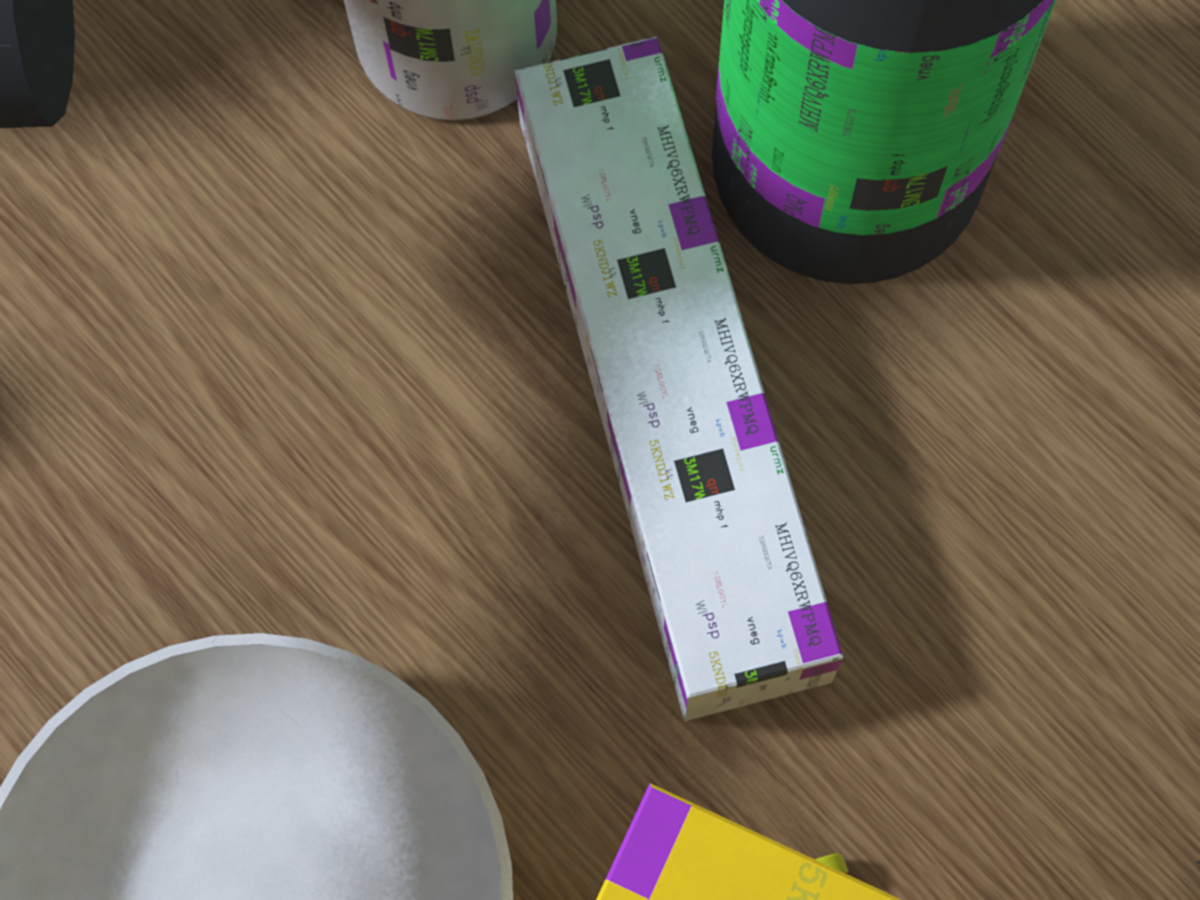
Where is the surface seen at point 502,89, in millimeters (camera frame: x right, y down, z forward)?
(-31, -114, 693)

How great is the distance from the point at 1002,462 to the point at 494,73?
0.20m

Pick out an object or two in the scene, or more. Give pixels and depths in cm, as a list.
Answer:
- box [675, 382]: 64.1 cm

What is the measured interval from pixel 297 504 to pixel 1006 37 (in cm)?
25.9

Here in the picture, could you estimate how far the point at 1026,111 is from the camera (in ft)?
2.32

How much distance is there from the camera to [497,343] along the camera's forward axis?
686 mm

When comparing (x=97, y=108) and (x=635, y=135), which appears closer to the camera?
(x=635, y=135)

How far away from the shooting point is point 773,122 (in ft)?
2.00

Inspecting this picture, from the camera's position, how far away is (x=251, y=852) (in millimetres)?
636

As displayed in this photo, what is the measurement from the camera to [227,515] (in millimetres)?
670

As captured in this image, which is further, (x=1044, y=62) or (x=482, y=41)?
(x=1044, y=62)

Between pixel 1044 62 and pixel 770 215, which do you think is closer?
pixel 770 215

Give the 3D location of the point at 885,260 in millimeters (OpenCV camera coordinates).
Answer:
(88, -58, 674)

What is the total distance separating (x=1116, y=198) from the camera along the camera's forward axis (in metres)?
0.70

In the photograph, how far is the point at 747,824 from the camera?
64.0 cm

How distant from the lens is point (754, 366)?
64.2 centimetres

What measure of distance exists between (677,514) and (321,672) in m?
0.11

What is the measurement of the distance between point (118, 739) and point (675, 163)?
0.24 meters
